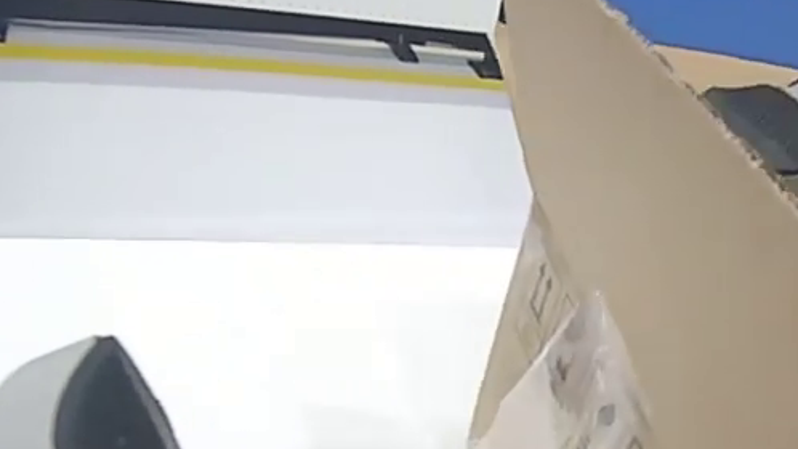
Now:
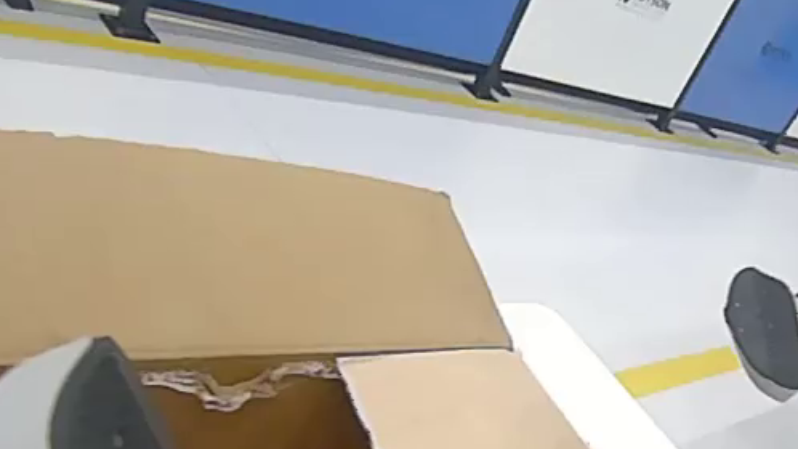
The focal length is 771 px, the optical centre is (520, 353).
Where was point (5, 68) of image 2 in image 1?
[397, 109]
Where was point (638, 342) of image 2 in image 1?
out of view
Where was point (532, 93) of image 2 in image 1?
out of view
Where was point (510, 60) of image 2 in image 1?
out of view
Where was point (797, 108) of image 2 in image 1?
out of view
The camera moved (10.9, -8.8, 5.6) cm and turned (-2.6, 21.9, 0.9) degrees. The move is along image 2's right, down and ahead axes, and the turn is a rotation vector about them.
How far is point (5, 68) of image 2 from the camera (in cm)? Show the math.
Match in image 1: (397, 109)
Lens distortion: too large to triangulate
Depth ≈ 185.5 cm
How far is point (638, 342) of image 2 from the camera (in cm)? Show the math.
Match in image 1: out of view, so can't triangulate
Depth ≈ 232.1 cm
